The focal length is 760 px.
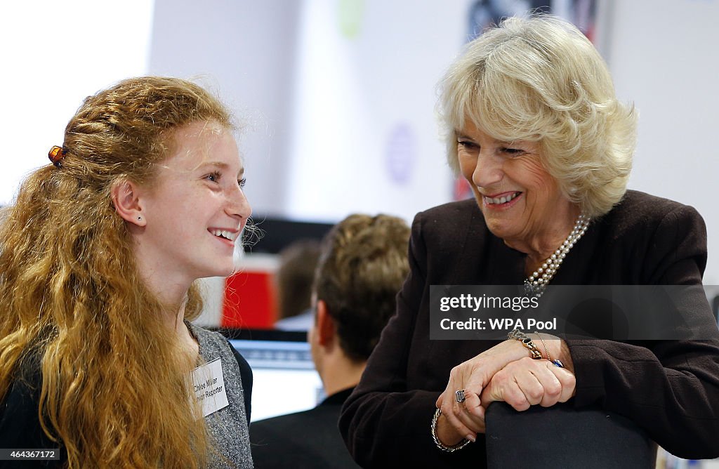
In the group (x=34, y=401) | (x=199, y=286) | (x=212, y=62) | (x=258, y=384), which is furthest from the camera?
(x=212, y=62)

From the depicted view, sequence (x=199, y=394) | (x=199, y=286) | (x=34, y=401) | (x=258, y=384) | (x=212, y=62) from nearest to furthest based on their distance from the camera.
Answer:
(x=34, y=401)
(x=199, y=394)
(x=199, y=286)
(x=258, y=384)
(x=212, y=62)

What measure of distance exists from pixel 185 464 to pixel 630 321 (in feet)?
3.08

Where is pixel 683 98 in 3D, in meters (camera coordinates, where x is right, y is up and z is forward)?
(1.80, 0.76, 4.26)

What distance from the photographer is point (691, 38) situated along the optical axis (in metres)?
4.21

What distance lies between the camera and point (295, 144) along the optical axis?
13.8 ft

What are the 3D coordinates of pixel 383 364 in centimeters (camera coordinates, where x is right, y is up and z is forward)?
(6, -31, 179)

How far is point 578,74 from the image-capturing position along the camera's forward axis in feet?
5.37

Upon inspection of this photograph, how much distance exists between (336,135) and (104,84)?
1.24 metres

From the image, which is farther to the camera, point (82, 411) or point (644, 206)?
point (644, 206)

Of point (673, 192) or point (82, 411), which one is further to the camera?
point (673, 192)

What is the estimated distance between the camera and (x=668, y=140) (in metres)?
4.26

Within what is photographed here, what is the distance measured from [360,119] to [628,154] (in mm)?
2674

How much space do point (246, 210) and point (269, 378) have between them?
2027 mm

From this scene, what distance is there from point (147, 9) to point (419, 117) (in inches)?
62.1

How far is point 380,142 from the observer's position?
169 inches

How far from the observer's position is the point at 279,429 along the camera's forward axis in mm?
2131

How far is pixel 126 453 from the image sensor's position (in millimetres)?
1356

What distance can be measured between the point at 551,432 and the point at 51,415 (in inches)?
33.7

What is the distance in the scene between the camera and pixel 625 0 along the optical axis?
4309 mm

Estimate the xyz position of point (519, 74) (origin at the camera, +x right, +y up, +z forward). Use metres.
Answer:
(0.34, 0.34, 1.62)

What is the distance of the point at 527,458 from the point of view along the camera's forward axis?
4.18 ft

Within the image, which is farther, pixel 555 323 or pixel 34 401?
pixel 555 323
